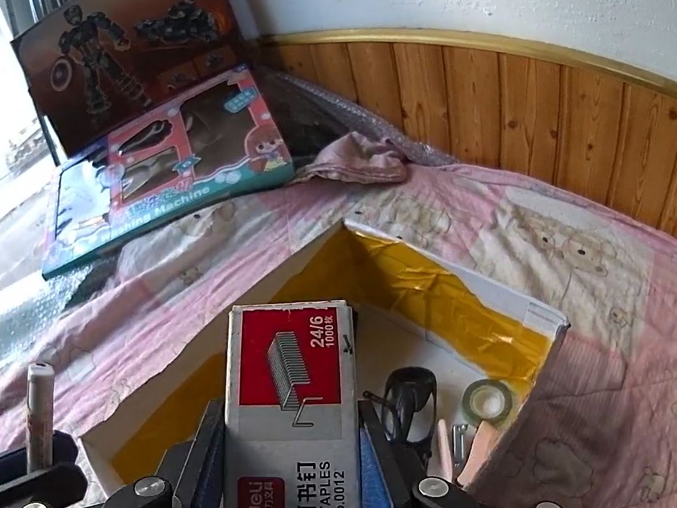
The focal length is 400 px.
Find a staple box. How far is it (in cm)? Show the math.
Location: (292, 423)
Opposite edges: (225, 424), (358, 420)
Size in the image = sqrt((358 - 225)**2 + (424 - 420)**2) = 133 px
Actual size ~ 3.7 cm
Depth = focal length * actual size / size in the image = 400 * 3.7 / 133 = 11.1 cm
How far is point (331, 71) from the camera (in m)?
0.647
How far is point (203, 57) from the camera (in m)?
0.672
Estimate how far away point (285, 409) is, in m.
0.108
